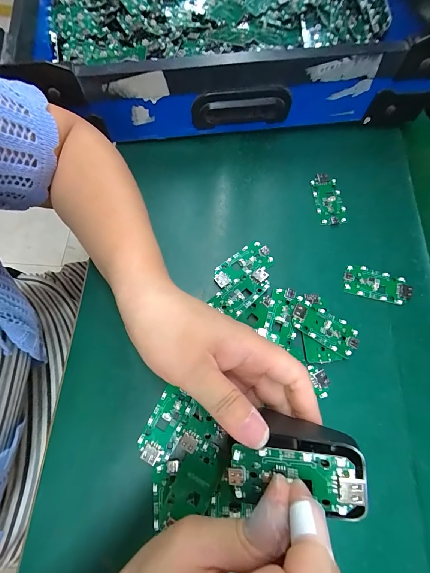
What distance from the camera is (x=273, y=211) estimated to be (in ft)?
0.99

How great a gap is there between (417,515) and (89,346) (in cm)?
30.4

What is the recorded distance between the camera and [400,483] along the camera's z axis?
0.22 m

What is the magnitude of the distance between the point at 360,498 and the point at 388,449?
0.13 m

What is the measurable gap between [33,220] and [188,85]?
1.13 metres

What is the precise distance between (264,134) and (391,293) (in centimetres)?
23.0

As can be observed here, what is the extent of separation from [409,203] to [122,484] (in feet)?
1.31

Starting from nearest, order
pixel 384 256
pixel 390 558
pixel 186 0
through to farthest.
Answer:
pixel 390 558, pixel 384 256, pixel 186 0

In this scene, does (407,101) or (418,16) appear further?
(418,16)

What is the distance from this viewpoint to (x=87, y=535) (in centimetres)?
20.2

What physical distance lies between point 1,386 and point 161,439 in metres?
0.13

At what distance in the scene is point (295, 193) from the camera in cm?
31.2

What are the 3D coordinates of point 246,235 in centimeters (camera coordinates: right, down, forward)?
(3.2, -5.3, 28.8)

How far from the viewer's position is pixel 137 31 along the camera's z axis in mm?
338

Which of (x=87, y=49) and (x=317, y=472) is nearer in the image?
(x=317, y=472)

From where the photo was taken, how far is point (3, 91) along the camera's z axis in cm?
18.8

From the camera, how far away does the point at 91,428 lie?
23.5 centimetres

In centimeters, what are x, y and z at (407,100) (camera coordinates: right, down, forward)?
(22.3, -21.5, 32.0)

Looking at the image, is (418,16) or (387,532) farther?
(418,16)

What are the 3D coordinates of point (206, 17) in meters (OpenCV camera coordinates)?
(-0.011, -0.342, 0.352)

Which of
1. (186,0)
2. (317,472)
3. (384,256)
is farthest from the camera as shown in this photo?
(186,0)

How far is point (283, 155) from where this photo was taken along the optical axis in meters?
0.33

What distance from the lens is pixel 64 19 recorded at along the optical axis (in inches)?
13.18
